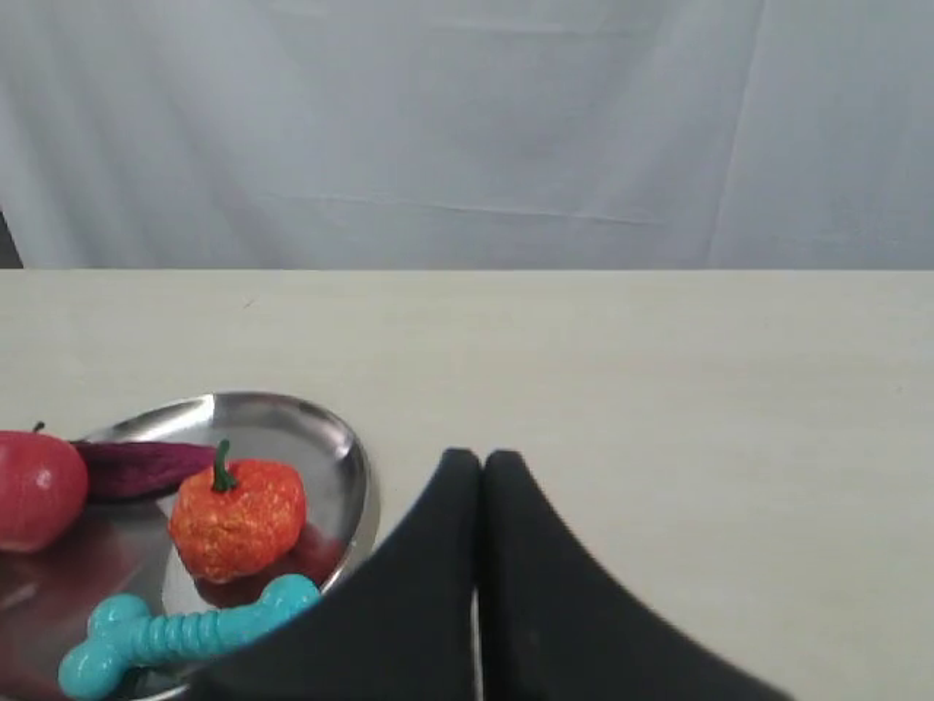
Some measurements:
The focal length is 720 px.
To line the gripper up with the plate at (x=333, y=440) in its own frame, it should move 3.7 inches left and 7.6 inches down.
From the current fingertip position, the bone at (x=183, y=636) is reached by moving 5.7 inches left, 8.3 inches down and 7.7 inches forward.
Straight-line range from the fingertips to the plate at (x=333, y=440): 16.7 inches.
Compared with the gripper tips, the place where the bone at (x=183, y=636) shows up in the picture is lower.
